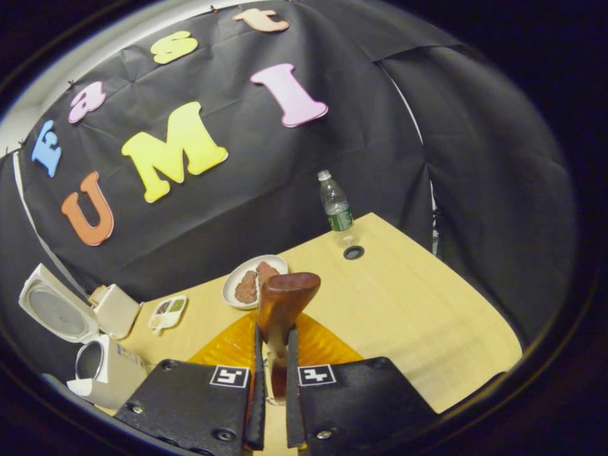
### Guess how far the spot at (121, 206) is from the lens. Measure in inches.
~21.3 inches

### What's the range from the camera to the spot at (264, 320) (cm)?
~9.9 centimeters

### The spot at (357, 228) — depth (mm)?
~590 millimeters

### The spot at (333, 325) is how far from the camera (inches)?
~13.2 inches

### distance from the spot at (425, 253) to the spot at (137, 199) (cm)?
~91.6 centimeters

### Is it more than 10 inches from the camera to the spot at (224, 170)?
Yes

